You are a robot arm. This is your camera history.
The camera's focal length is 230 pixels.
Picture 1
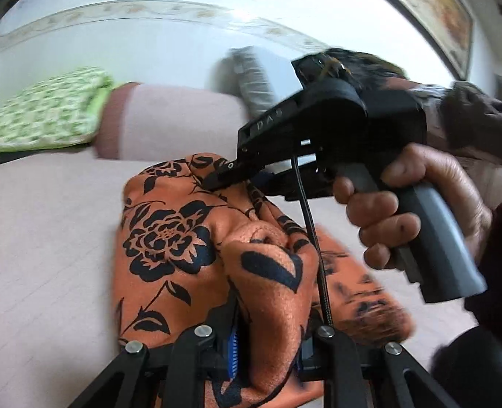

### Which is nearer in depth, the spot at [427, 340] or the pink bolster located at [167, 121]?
the spot at [427, 340]

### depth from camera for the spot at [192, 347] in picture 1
about 6.3 centimeters

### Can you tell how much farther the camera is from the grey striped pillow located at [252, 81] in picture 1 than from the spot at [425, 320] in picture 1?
about 38.5 centimeters

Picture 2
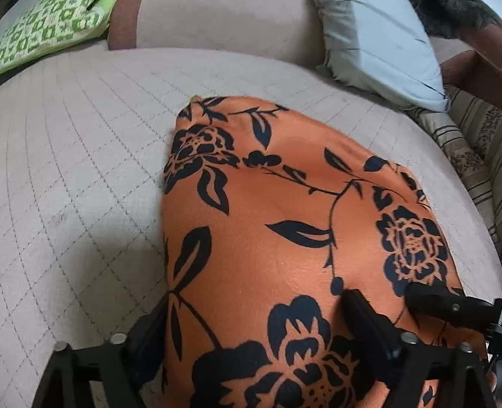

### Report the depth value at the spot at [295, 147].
about 15.4 centimeters

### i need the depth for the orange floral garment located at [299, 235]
about 9.7 centimeters

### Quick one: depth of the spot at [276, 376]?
about 6.3 centimeters

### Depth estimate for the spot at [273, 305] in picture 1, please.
about 7.1 centimeters

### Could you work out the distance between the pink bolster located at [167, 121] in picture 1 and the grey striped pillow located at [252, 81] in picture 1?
about 28.2 centimeters

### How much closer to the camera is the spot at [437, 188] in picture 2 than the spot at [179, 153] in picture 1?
33.1 centimeters

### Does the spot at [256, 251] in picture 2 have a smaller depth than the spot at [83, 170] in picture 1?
yes

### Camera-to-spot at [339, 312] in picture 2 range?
about 8.6 centimeters

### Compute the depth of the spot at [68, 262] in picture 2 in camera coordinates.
about 11.1 centimeters

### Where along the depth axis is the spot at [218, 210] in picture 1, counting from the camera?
about 15.2 centimeters

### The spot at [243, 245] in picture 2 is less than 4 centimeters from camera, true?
no

